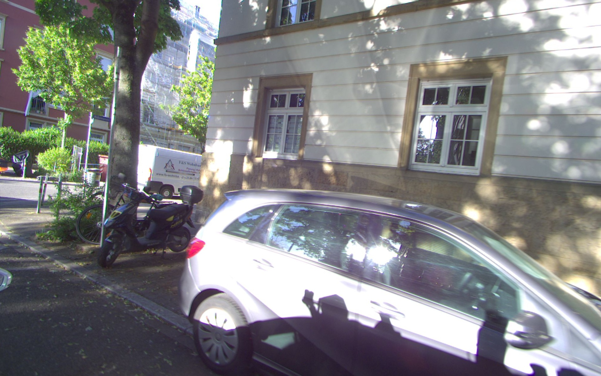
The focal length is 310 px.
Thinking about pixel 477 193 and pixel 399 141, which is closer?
pixel 477 193

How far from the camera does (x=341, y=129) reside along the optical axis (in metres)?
6.74

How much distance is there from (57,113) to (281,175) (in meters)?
26.9

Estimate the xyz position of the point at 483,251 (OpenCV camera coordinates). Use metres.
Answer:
(1.08, 0.31, 1.83)

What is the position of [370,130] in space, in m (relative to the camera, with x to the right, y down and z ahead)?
(1.43, -1.31, 6.42)

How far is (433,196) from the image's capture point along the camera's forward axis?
570 centimetres

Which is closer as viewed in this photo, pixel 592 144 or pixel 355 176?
pixel 592 144

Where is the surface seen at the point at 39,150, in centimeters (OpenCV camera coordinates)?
(-1802, -300, 2123)

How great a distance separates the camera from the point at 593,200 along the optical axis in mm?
4585

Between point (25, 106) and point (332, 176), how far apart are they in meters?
28.3

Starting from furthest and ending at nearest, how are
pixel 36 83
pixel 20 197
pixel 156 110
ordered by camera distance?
pixel 156 110
pixel 36 83
pixel 20 197

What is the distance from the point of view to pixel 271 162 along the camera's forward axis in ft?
25.1

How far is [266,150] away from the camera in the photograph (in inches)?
323

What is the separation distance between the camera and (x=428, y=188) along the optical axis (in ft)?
18.9

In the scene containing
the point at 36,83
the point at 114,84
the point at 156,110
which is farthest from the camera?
the point at 156,110

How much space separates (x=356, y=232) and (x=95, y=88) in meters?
23.3

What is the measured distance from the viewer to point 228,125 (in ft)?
27.9

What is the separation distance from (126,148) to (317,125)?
3.98 metres

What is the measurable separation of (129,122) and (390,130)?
5142 millimetres

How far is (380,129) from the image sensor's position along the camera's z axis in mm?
6328

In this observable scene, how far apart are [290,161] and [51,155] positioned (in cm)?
1771

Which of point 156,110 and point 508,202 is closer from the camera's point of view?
point 508,202

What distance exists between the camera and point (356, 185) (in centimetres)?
649
